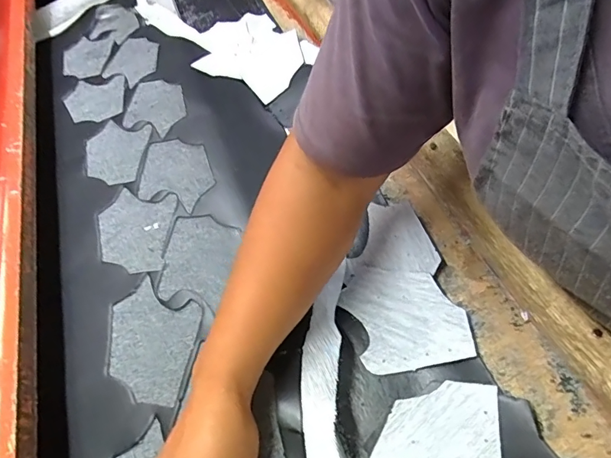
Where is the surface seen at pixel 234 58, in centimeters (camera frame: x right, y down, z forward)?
(-11.2, -27.0, 68.0)

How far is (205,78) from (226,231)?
0.29 meters

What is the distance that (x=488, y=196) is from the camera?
0.27 m

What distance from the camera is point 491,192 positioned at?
266 mm

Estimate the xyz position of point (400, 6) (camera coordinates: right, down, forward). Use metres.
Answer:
(0.052, -0.121, 0.235)

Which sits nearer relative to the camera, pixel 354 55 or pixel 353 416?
pixel 354 55

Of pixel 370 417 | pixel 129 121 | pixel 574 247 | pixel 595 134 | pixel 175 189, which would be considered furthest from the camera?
pixel 129 121

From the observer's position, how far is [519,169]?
9.25 inches

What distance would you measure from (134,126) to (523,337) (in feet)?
1.83

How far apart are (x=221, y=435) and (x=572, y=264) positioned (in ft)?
0.85

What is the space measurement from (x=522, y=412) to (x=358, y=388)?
0.440 ft

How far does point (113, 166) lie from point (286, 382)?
15.41 inches

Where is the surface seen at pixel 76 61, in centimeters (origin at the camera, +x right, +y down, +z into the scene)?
(-39.9, -29.3, 75.1)

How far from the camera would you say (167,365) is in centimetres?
41.5

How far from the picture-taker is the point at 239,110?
1.975 ft

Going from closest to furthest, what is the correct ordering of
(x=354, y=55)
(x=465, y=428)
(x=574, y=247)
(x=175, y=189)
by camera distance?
(x=574, y=247)
(x=354, y=55)
(x=465, y=428)
(x=175, y=189)

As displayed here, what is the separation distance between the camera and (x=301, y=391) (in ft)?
1.21

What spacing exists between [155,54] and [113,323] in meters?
0.46

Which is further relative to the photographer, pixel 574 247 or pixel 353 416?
pixel 353 416

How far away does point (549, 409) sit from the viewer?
0.34 meters

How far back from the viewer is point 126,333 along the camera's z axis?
17.52 inches

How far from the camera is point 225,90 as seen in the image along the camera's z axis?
0.63 metres
